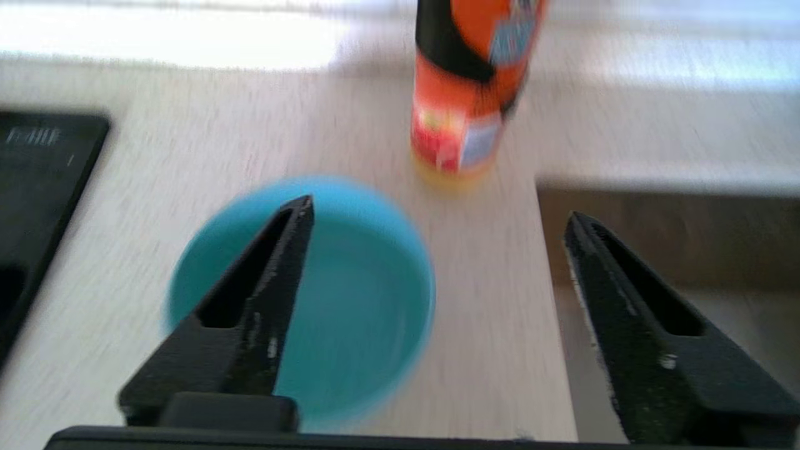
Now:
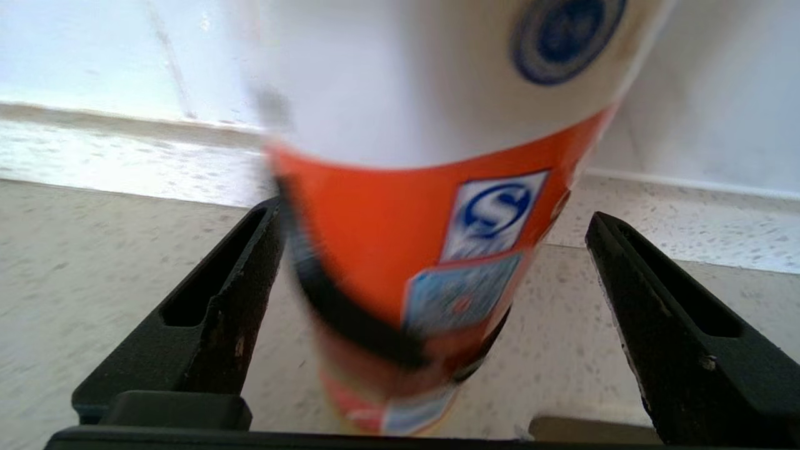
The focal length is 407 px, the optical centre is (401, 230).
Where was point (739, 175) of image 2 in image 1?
[675, 26]
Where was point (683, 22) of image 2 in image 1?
out of view
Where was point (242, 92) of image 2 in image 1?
out of view
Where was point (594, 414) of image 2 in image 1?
[572, 189]
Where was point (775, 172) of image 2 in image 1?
[700, 22]
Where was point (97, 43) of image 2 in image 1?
out of view
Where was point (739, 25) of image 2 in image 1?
out of view
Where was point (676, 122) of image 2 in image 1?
out of view
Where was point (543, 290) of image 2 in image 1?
[538, 123]
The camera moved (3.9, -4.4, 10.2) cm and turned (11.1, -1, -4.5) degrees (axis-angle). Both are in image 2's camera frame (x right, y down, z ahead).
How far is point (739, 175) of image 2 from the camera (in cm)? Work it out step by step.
Same point in image 1: (675, 26)
Lens distortion: small
Without the rotation = (675, 26) rotated by (-11.1, 1, 4.5) degrees = (678, 136)
Disparity in x = 678 − 739 = -61 px
Pixels from centre = 678 − 401 = 277 px
Depth = (focal length × move right − pixels from centre × move ahead) ÷ disparity = (407 × 3.9 − 277 × 10.2) ÷ (-61) = (1587.3 − 2825.4) ÷ (-61) = -1238.1 ÷ (-61) = 20.3 cm
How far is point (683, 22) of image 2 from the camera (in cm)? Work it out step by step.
Same point in image 1: out of view, so can't triangulate
Estimated depth ≈ 15.5 cm
